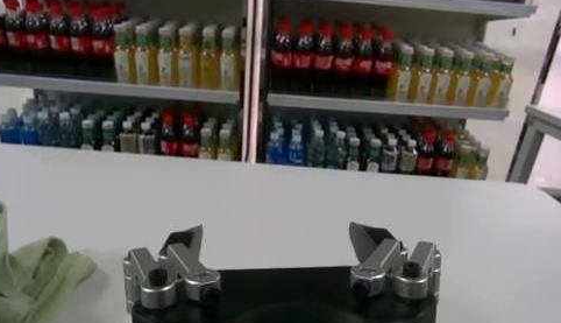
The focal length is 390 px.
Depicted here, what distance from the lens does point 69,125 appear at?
4.608ft

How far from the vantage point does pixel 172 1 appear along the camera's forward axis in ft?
5.10

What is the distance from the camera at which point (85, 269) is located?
0.33m

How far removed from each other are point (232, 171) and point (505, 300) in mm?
372

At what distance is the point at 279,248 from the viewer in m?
0.40

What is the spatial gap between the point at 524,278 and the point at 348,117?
1.27 metres

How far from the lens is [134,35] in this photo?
1.37 m

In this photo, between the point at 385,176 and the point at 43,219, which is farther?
the point at 385,176

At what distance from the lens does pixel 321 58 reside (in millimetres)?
1339

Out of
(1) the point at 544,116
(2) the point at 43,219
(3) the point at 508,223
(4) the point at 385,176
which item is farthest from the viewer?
(1) the point at 544,116

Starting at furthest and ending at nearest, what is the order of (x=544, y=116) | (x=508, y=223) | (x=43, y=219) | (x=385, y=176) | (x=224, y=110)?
(x=224, y=110)
(x=544, y=116)
(x=385, y=176)
(x=508, y=223)
(x=43, y=219)

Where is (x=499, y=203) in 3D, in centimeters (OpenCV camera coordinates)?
(30.8, 5.9, 53.2)

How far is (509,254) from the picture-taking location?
415mm

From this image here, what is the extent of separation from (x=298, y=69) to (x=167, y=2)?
0.63m

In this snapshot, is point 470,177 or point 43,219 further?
point 470,177

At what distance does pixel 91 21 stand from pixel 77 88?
0.23m

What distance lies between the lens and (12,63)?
4.430 ft

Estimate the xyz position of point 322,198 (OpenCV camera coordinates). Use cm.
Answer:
(5.6, 4.9, 50.6)

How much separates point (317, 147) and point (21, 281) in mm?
1171

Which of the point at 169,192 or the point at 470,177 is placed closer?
the point at 169,192

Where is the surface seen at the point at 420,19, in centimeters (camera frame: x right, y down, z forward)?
(57.4, -57.9, 158.5)

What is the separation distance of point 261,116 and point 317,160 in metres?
0.29

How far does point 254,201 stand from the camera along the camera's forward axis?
0.49 meters
